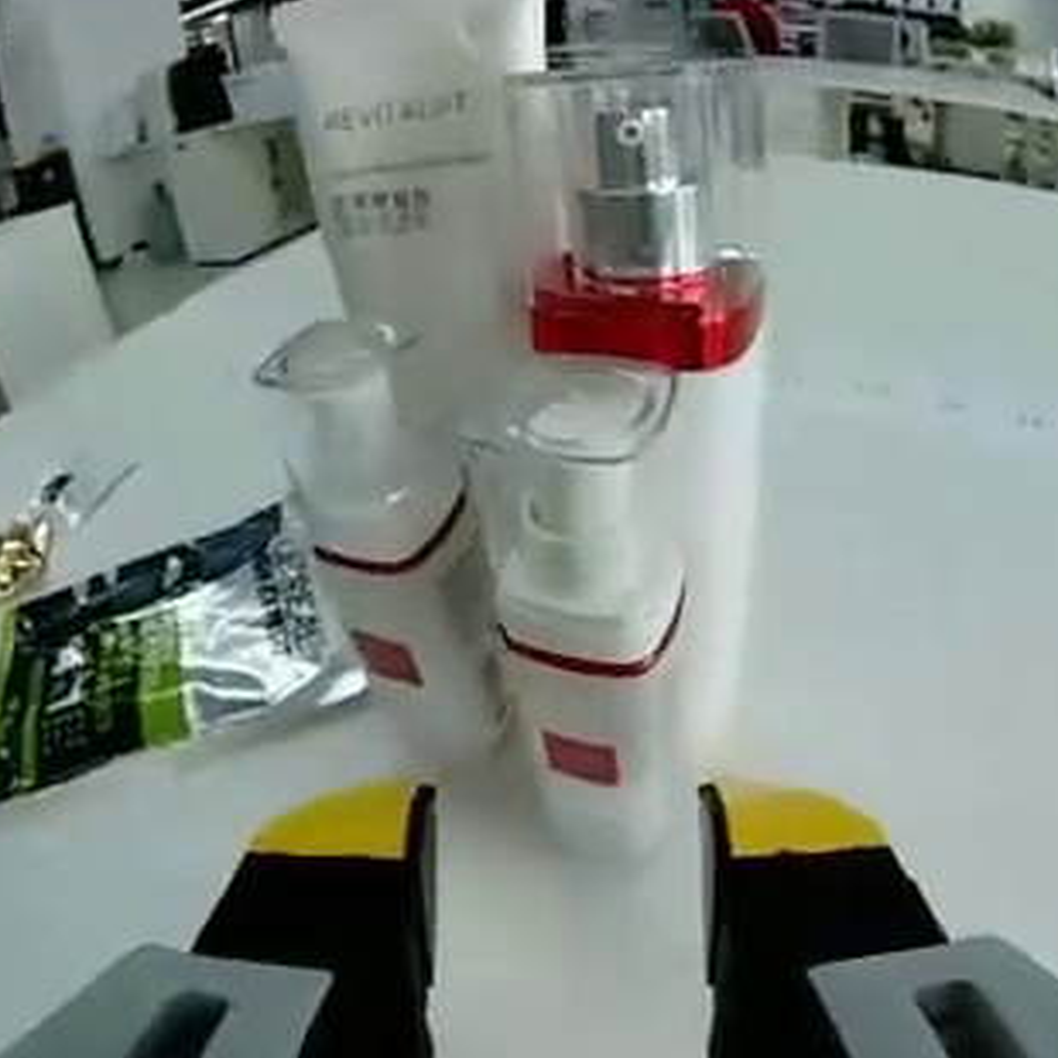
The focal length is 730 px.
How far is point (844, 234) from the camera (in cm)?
52.4
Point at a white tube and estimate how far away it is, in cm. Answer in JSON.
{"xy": [405, 56], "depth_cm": 11.5}
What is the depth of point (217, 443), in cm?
34.9
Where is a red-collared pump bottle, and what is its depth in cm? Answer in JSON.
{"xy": [381, 494], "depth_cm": 13.3}
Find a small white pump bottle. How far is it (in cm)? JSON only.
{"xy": [587, 597], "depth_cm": 11.2}
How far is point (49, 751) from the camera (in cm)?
18.5
